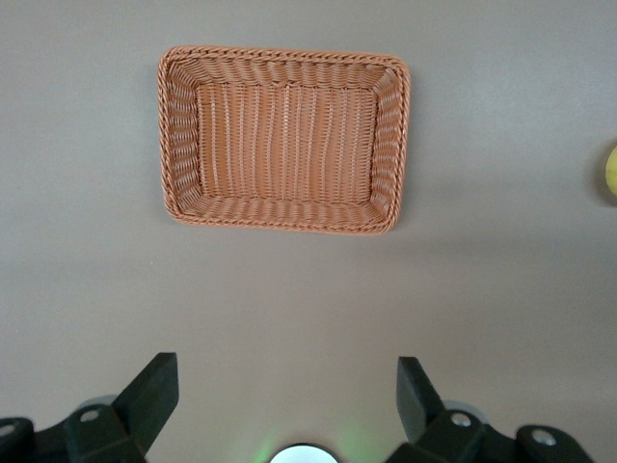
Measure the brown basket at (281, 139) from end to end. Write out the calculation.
True size ≈ 34.5 cm
Opposite edges: (160, 133), (404, 146)
Size in the image = √((404 − 160)² + (146 − 133)²) = 244 px
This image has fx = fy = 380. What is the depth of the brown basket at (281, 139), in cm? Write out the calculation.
Depth = focal length × true size / size in the image = 380 × 34.5 / 244 = 53.7 cm
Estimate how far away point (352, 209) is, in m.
0.587
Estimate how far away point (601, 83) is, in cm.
55.0
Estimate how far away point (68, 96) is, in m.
0.582
